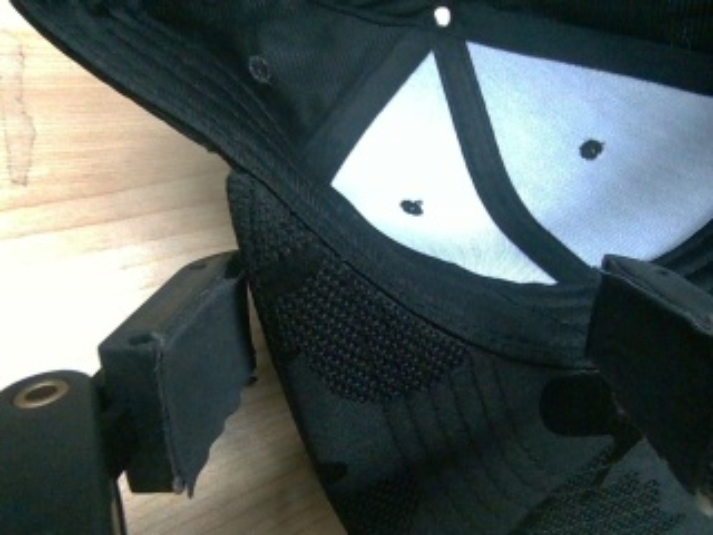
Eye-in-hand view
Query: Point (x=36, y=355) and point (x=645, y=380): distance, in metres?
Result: 0.146 metres.
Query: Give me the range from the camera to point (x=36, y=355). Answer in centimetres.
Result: 13.3 centimetres.
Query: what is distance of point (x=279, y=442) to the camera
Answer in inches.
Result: 5.2 inches.
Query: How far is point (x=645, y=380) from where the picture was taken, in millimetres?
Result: 81 millimetres.
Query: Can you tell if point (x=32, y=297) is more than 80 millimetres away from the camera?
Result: Yes.
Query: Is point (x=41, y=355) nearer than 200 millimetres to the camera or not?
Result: Yes.
